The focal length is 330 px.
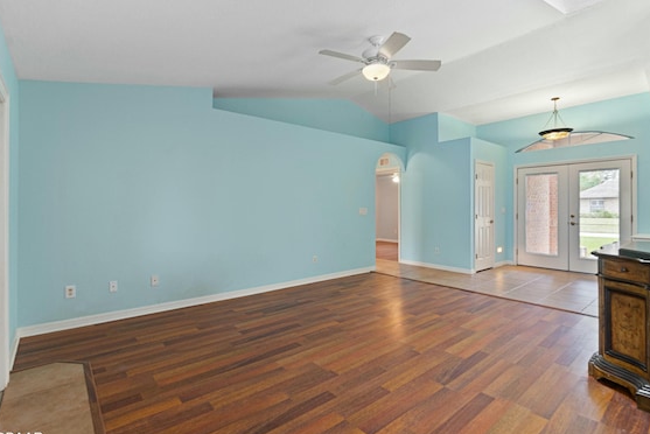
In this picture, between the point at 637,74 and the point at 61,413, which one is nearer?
the point at 61,413

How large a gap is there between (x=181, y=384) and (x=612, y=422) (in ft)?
9.01

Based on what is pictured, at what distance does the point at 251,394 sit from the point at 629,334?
262cm

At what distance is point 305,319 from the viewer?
3738 mm

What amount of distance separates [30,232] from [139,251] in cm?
99

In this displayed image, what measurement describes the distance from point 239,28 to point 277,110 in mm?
2628

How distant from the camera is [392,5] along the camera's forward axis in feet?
9.49

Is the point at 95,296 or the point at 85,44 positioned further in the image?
the point at 95,296

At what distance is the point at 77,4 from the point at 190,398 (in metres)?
2.82

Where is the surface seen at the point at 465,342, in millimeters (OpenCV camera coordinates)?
(1306, 1170, 3085)

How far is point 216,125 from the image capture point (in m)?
4.35

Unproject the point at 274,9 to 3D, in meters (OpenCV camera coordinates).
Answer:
(-0.42, -1.73, 2.70)

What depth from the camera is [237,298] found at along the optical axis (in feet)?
14.9

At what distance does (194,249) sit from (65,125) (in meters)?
1.90

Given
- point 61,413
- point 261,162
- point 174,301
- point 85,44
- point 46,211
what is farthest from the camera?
point 261,162

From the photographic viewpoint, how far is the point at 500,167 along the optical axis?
6.94m

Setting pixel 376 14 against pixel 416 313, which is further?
pixel 416 313

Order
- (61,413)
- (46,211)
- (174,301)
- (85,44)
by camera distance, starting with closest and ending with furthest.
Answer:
(61,413), (85,44), (46,211), (174,301)

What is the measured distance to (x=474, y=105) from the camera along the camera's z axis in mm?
6158

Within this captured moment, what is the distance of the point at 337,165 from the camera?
5.83 meters

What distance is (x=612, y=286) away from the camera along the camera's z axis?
7.85 feet

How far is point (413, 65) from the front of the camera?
3.47m

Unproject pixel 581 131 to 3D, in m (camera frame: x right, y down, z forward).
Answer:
(4.73, -1.58, 6.04)
